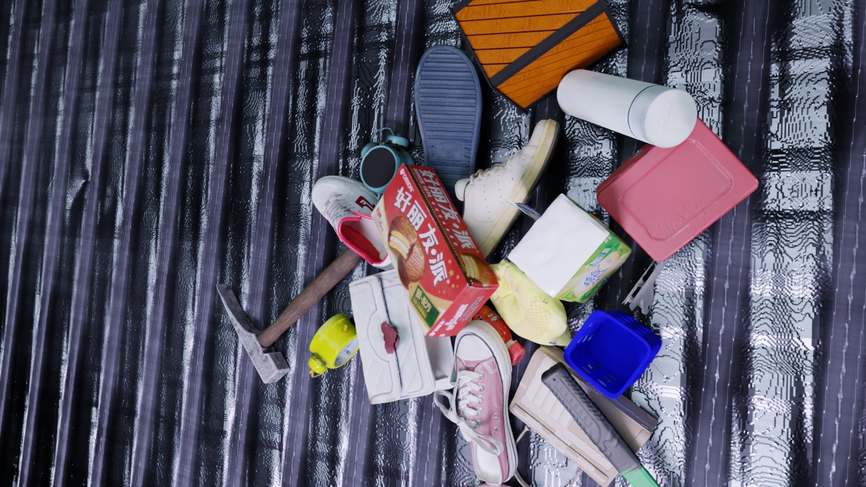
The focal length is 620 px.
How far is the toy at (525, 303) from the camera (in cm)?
84.8
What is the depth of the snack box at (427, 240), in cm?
88.7
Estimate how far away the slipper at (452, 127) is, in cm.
96.1
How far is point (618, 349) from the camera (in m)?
0.76
